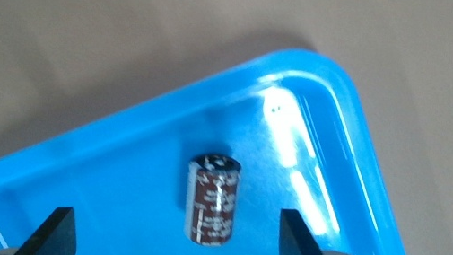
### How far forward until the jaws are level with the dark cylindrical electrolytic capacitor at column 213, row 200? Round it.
Roughly 0.03 meters.

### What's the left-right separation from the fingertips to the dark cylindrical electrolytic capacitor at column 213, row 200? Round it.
0.02 meters right.

